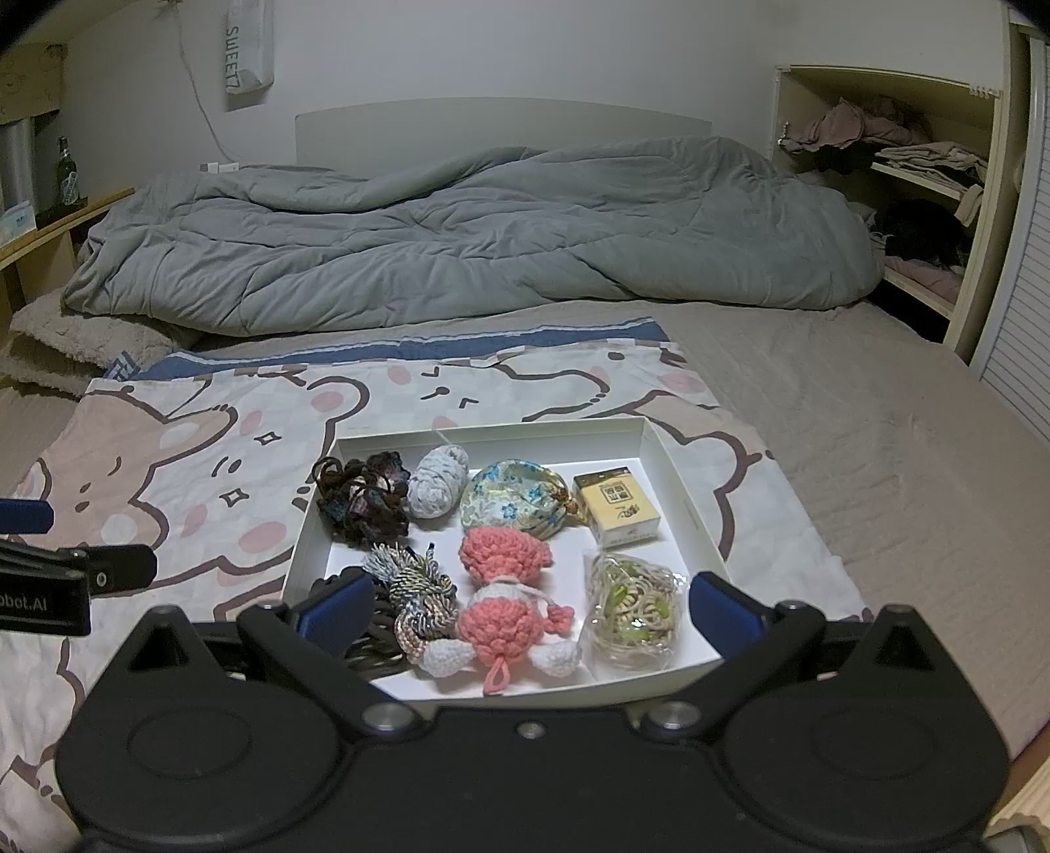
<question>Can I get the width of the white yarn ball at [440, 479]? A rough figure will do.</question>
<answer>46 millimetres</answer>
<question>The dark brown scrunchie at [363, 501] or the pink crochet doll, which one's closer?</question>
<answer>The pink crochet doll</answer>
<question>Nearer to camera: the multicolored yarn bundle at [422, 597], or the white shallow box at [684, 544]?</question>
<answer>The multicolored yarn bundle</answer>
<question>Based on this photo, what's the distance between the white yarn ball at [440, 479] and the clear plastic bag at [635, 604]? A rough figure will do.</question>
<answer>202 millimetres</answer>
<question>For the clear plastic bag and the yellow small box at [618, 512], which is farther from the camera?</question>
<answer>The yellow small box</answer>
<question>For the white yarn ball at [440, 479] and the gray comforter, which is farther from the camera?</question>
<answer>The gray comforter</answer>
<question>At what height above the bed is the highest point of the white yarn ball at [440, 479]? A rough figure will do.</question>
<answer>41 millimetres</answer>
